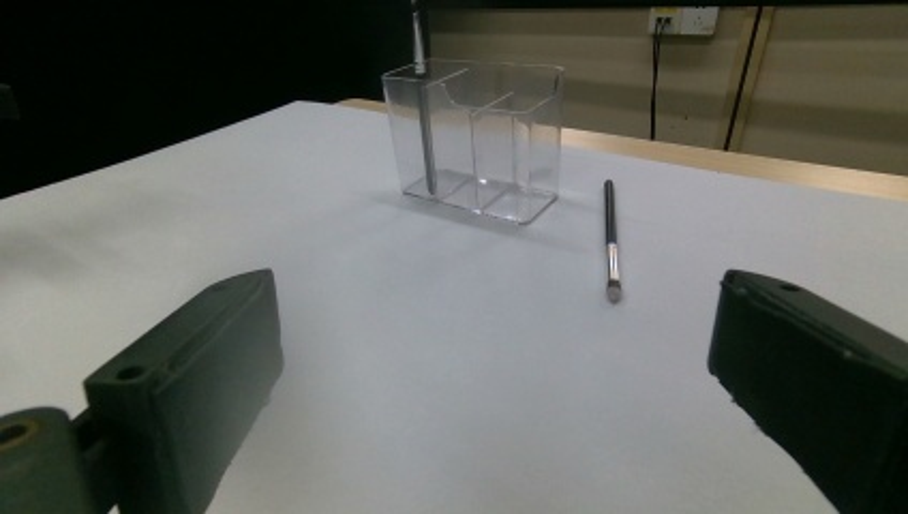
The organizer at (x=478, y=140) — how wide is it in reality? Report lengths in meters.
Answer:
~0.135 m
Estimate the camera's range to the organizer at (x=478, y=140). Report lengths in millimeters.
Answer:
~327 mm
